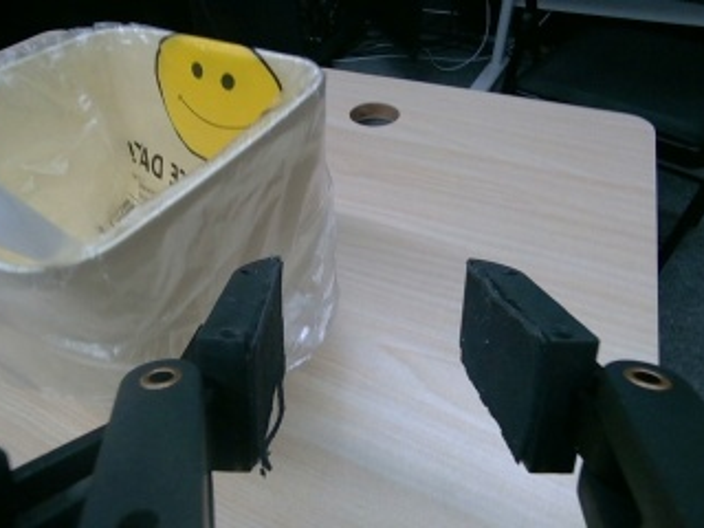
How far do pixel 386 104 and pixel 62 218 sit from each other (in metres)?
0.33

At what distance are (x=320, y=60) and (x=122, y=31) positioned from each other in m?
1.72

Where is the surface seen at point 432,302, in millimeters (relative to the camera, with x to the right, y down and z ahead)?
(51, 24, 306)

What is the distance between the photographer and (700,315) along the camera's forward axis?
3.551 feet

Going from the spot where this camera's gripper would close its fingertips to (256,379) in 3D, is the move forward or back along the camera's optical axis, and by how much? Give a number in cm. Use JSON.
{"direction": "back", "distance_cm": 3.9}

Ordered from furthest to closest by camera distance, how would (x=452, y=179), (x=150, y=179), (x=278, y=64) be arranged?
(x=452, y=179) → (x=150, y=179) → (x=278, y=64)

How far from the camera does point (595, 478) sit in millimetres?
71

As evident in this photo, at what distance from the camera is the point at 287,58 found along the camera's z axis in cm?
22.4

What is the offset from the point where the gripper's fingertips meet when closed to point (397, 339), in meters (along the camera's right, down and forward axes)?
(0.023, 0.039, 0.174)

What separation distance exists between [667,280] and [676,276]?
0.102 ft

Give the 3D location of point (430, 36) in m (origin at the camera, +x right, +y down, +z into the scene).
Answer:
(0.350, -1.027, 2.162)

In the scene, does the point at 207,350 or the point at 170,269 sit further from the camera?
the point at 170,269

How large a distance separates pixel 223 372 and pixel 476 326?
0.05 m

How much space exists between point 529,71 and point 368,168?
2.506ft

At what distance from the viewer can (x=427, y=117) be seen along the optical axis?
18.60 inches

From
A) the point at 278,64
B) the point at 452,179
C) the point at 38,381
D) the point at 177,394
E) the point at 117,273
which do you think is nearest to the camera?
the point at 177,394

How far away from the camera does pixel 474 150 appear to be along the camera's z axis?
1.406 ft

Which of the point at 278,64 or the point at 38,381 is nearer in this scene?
the point at 38,381

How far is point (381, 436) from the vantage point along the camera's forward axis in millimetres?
244

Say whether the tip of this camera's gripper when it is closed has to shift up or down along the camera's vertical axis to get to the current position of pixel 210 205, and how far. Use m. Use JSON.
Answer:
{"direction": "up", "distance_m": 0.026}

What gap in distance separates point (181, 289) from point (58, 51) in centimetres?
17.5

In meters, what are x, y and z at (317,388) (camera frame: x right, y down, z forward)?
(-0.019, 0.069, 0.264)

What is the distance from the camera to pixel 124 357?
0.503 feet

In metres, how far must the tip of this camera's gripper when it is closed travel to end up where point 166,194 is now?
0.08

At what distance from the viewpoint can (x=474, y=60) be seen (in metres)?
1.97

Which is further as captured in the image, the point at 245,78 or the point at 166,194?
the point at 245,78

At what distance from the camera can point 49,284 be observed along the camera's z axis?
5.02 inches
